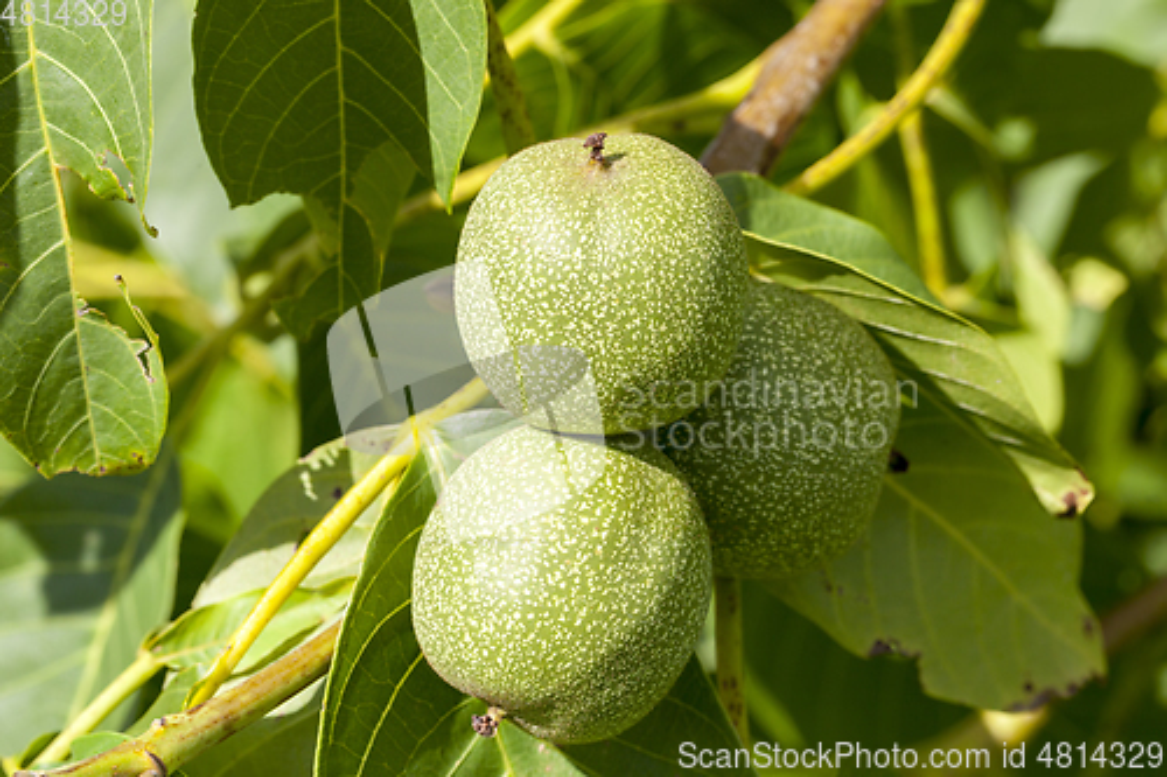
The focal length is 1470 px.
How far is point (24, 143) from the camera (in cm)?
22.0
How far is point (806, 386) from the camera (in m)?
0.231
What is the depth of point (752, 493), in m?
0.229
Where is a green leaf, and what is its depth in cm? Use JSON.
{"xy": [906, 330], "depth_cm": 24.6}
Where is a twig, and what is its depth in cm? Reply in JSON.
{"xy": [330, 535], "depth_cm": 21.9}
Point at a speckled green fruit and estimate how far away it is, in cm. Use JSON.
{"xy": [563, 582], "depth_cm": 20.2}
